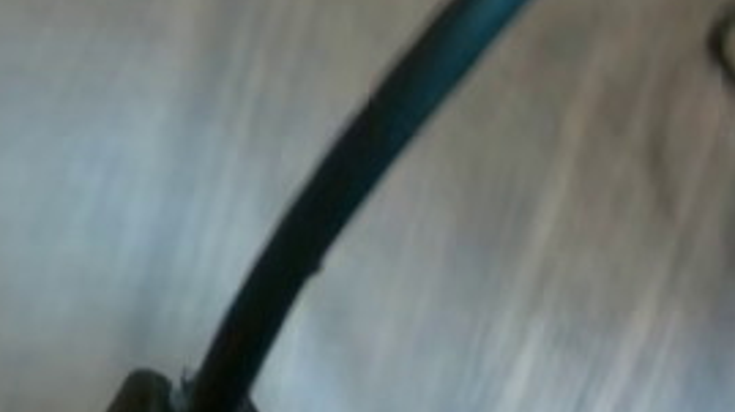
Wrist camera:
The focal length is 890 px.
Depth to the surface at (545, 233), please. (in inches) It's about 10.8 in away.
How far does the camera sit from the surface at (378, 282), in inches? 10.3 in from the camera.
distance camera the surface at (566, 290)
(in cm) The surface at (566, 290) sits about 27.3 cm away.
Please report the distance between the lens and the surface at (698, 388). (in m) It's roughly 0.278 m from the lens.
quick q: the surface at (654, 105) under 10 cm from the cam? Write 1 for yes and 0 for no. 0
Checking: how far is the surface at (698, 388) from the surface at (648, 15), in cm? 11.3 cm
